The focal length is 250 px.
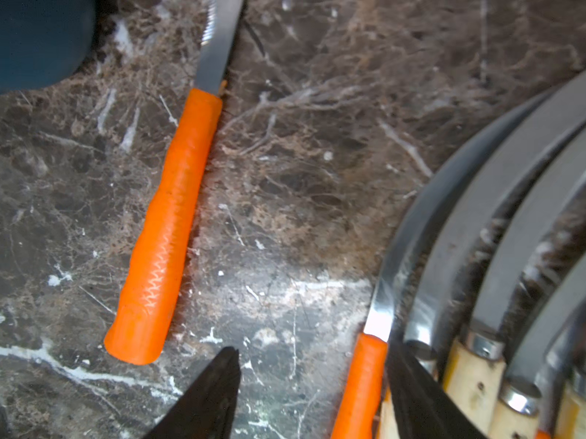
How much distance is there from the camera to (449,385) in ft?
0.362

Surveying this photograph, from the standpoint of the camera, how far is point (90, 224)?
0.159 metres

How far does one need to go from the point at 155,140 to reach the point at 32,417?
240 millimetres

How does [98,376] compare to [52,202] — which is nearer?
[52,202]

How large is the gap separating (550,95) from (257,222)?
0.138 metres

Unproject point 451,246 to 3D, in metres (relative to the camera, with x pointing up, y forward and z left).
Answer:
(-0.011, 0.103, -0.071)

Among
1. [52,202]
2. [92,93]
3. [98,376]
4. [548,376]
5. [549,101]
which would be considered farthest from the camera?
[98,376]

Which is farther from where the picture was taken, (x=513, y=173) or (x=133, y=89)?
(x=133, y=89)

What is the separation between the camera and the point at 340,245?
12.5 cm

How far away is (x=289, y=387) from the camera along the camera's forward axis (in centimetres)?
15.1

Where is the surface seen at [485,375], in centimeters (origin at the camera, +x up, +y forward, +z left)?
(-6.4, 10.1, -8.5)

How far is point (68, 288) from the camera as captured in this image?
6.88 inches

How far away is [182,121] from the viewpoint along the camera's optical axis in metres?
0.121

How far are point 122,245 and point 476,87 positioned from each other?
7.85 inches

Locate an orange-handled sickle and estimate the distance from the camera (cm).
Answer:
(168,228), 13.0 cm

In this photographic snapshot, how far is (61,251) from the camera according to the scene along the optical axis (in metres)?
0.169

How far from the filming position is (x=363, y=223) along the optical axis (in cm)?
12.0
